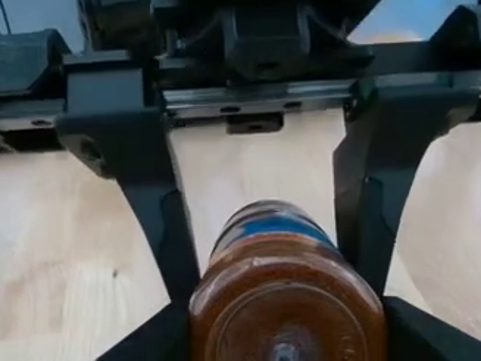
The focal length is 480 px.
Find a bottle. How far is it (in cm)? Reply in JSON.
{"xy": [286, 308], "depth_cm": 8.9}
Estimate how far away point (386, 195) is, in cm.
13.3
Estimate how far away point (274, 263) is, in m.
0.089
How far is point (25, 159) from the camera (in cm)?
45.3
